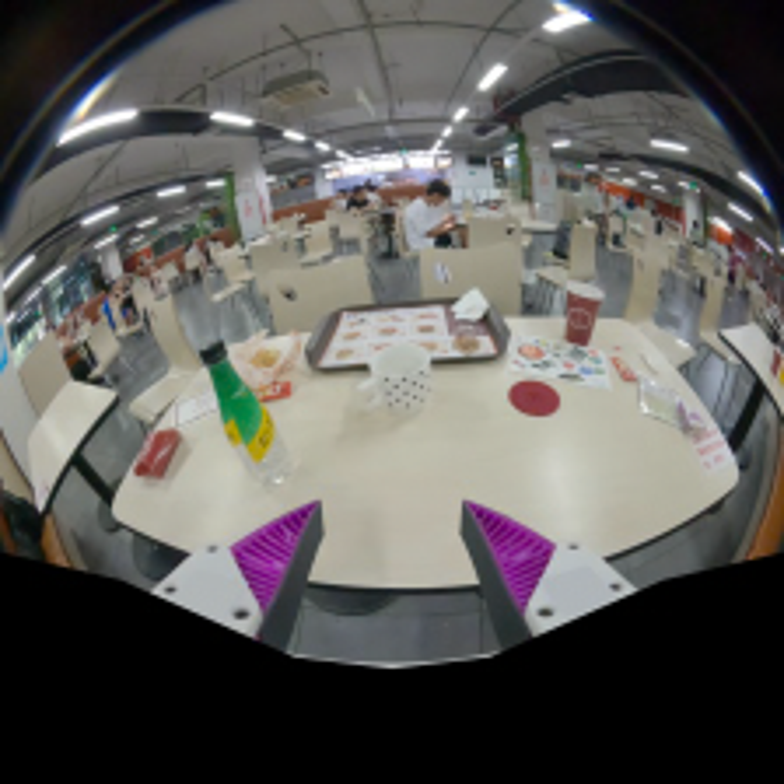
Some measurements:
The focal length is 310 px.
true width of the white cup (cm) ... 8.4
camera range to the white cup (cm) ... 41.6
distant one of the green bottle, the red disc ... red disc
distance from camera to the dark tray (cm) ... 62.1
